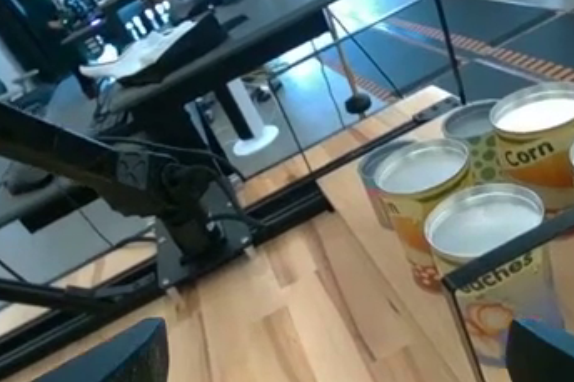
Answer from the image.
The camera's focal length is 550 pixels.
how much do we shift the wrist sideways to center the fingers on the green dotted can @ <468, 124>
In mm, please. No need to be exact. Tell me briefly.
Answer:
About 150 mm right.
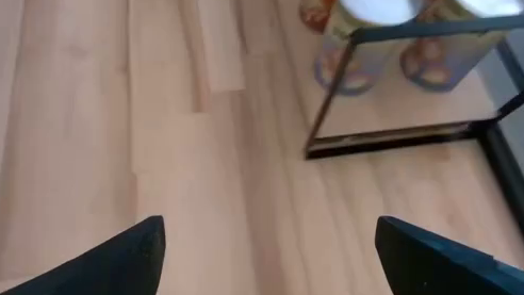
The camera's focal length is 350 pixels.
how much do we shift the wrist sideways to center the fingers on the can @ <439, 60>
In mm, please. No need to be exact. Tell me briefly.
Answer:
About 176 mm right.
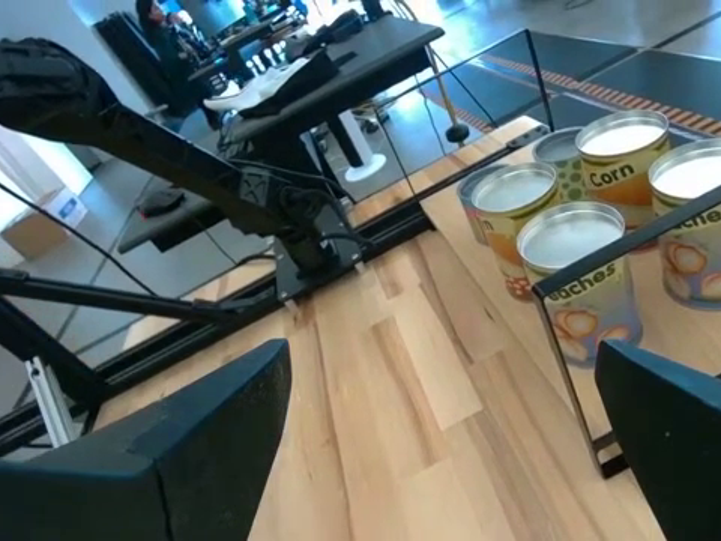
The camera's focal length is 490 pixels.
how much do we shift the wrist sideways to center the fingers on the green dotted can @ <556, 149>
In mm, please. No need to be exact. Tell me briefly.
Answer:
About 143 mm right.
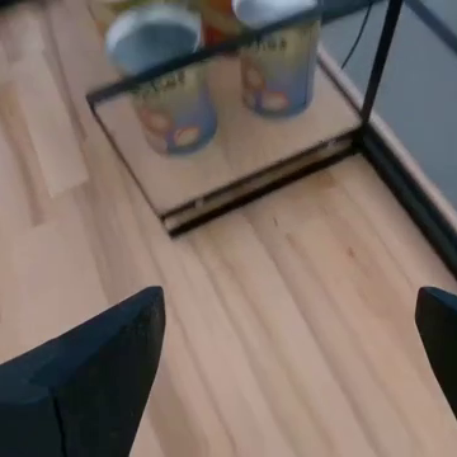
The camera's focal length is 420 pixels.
how much do we shift the wrist sideways to center the fingers on the can @ <155, 32>
In mm, please. No need to be exact. Tell me briefly.
Answer:
About 85 mm left.
